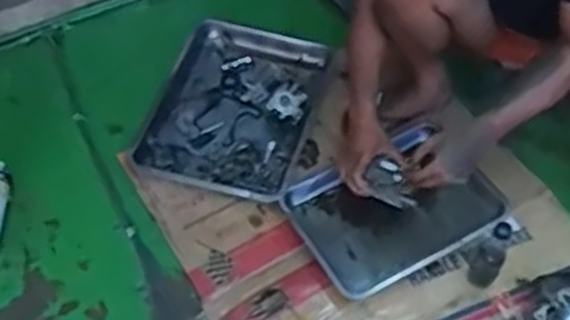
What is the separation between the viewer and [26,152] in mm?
1609

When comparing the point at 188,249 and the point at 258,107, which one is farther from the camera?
the point at 258,107

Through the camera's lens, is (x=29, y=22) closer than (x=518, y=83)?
No

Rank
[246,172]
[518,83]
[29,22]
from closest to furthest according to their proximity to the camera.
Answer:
[518,83]
[246,172]
[29,22]

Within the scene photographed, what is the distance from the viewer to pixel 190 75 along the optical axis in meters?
1.780

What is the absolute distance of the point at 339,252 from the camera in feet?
4.869

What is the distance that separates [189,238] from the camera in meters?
1.536

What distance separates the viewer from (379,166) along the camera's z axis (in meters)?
1.476

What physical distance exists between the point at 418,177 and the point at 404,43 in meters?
0.303

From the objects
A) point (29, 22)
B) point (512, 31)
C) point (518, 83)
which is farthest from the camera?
point (29, 22)

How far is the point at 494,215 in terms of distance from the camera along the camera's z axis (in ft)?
4.904

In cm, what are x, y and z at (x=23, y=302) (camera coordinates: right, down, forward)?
(-48.6, 26.5, 146.2)

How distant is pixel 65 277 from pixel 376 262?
59.7cm

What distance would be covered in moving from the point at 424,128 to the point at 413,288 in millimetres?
337

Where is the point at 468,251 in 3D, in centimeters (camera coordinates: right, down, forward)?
(35.6, 17.8, 147.3)

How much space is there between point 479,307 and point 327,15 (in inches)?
31.50

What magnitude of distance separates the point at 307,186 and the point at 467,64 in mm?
455

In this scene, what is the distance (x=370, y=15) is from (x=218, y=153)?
1.469 ft

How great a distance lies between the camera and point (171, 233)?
1.545 m

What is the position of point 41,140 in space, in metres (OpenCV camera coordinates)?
(-0.509, -0.042, 1.632)

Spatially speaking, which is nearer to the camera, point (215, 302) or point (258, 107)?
point (215, 302)

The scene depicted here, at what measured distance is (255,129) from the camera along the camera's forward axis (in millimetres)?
1668

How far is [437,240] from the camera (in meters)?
1.481
